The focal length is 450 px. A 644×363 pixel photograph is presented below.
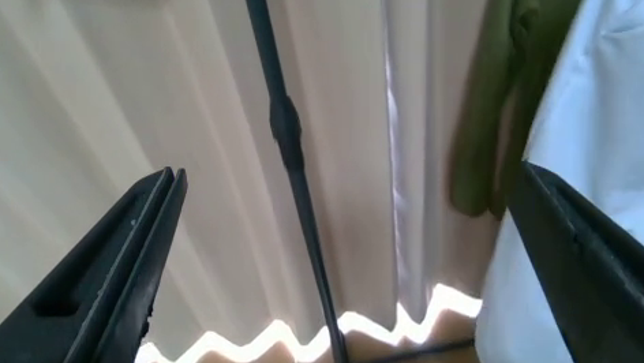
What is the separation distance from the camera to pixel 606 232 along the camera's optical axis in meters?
0.12

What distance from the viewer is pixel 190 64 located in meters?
0.68

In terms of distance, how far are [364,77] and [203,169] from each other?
33.5 cm

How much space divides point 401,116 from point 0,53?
0.59 meters

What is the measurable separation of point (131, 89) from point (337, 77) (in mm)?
307

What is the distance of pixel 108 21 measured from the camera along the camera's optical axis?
1.919ft

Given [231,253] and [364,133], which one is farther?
[231,253]

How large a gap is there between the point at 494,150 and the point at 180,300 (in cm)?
80.8

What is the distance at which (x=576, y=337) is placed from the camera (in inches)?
4.87

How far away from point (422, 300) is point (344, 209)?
36.4 centimetres

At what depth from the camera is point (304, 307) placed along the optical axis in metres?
1.10

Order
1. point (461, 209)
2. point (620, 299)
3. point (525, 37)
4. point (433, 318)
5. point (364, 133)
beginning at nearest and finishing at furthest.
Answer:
point (620, 299)
point (525, 37)
point (364, 133)
point (461, 209)
point (433, 318)

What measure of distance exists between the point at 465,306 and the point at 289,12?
35.32 inches

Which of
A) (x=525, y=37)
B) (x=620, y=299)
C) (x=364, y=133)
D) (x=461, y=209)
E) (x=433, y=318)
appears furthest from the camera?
(x=433, y=318)

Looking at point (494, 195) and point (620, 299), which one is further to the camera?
point (494, 195)

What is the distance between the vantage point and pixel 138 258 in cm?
11.9

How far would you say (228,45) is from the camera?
617mm

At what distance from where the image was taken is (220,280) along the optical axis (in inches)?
39.81

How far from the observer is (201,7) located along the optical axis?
1.890ft

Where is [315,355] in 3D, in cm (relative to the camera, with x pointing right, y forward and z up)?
(-1.8, 119.0, -47.0)

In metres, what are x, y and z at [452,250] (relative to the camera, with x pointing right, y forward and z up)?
(0.303, 1.054, -0.162)

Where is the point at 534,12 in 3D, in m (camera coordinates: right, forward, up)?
(0.279, 0.604, 0.222)

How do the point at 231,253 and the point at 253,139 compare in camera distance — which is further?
the point at 231,253
